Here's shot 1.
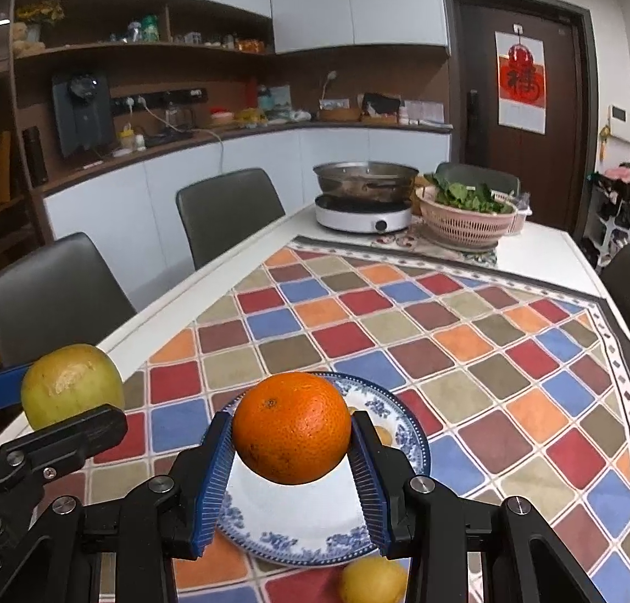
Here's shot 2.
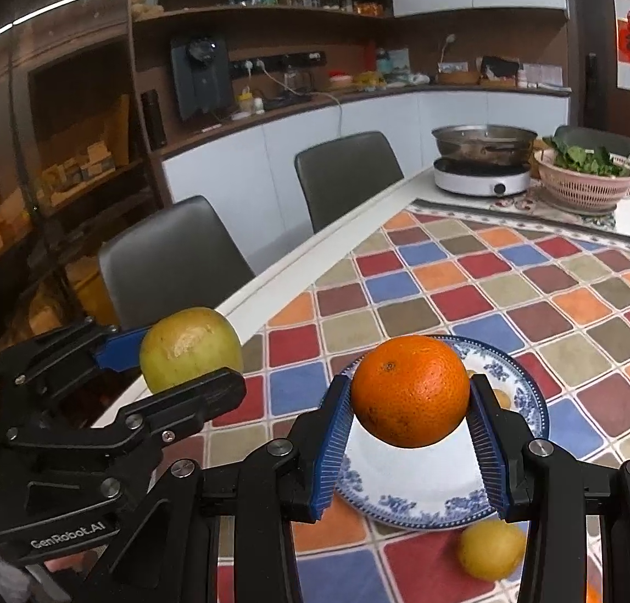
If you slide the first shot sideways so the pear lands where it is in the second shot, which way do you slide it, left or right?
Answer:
right
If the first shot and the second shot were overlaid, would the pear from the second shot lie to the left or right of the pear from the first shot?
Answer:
right
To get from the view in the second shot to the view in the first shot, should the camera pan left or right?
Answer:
right
